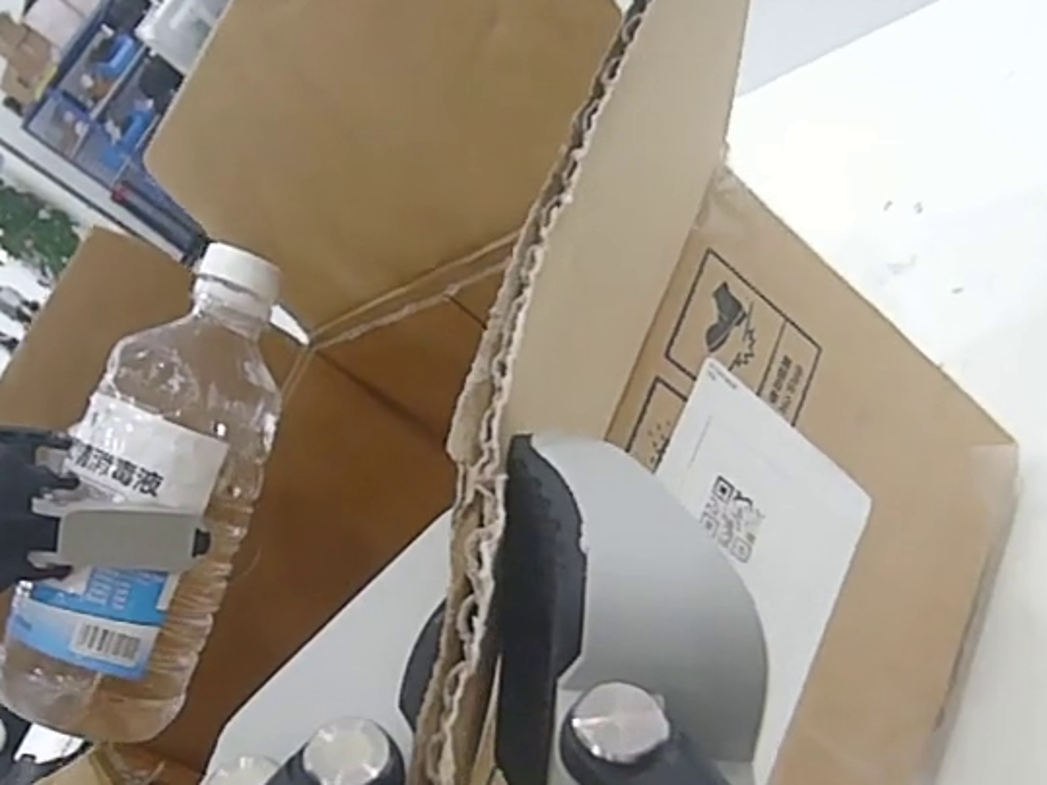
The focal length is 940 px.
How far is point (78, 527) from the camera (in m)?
0.295
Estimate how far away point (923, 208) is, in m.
0.417
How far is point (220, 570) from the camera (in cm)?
34.1
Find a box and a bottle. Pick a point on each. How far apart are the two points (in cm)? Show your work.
Box: pixel (480, 80), depth: about 27.7 cm
Bottle: pixel (101, 651), depth: about 31.3 cm
Gap in the image plane: about 21.7 cm
Depth gap = 31.3 - 27.7 = 3.6 cm
Straight-line distance = sqrt(gap in the image plane^2 + depth gap^2) = sqrt(21.7^2 + 3.6^2) = 22.0 cm
